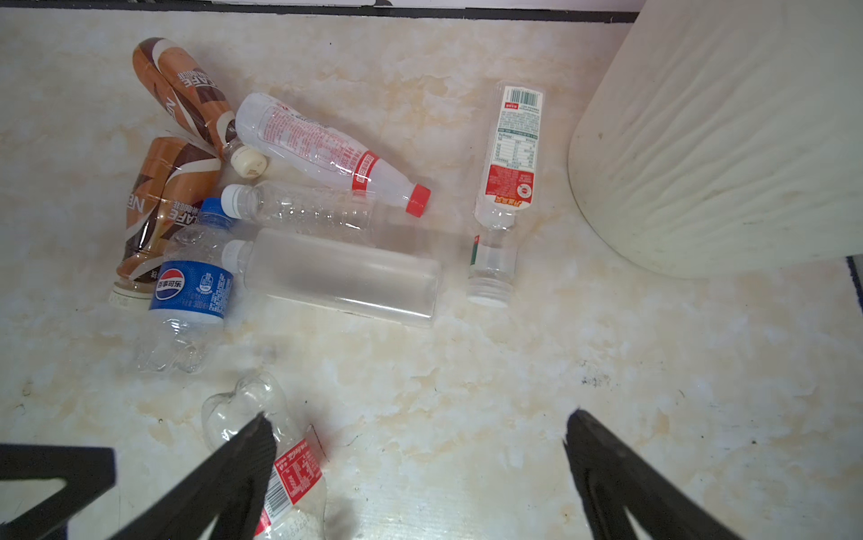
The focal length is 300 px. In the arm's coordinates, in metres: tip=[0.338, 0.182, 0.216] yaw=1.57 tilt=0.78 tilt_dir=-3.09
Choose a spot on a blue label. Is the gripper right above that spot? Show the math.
Blue label: pixel (193, 285)
Spot straight below the gripper: (429, 383)
Offset right in the picture: about -0.203 m
Offset up in the picture: about 0.080 m
Picture right, in the arm's axes = (cos(yaw), sin(yaw)) = (cos(1.57), sin(1.57)) = (0.001, 1.000)
Picture up, in the arm's axes = (-sin(yaw), cos(yaw)) = (-1.000, 0.001)
Move = offset right * picture right + offset up * picture up = -0.203 * (0.001, 1.000) + 0.080 * (-1.000, 0.001) = (-0.080, -0.203) m
Goal = tip + move = (0.338, 0.182) + (-0.080, -0.203) = (0.258, -0.021) m
Length of the move = sqrt((-0.080)^2 + (-0.203)^2) = 0.218 m
Lined up (within 0.02 m)? 0.218 >= 0.02, so no
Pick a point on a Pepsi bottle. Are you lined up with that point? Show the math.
Pepsi bottle: pixel (178, 319)
Spot straight below the gripper: (429, 383)
Offset right in the picture: about -0.212 m
Offset up in the picture: about 0.053 m
Picture right, in the arm's axes = (cos(yaw), sin(yaw)) = (cos(1.57), sin(1.57)) = (0.001, 1.000)
Picture up, in the arm's axes = (-sin(yaw), cos(yaw)) = (-1.000, 0.001)
Move = offset right * picture right + offset up * picture up = -0.212 * (0.001, 1.000) + 0.053 * (-1.000, 0.001) = (-0.053, -0.212) m
Goal = tip + move = (0.338, 0.182) + (-0.053, -0.212) = (0.285, -0.030) m
Length of the move = sqrt((-0.053)^2 + (-0.212)^2) = 0.219 m
Lined up (within 0.02 m)? 0.219 >= 0.02, so no
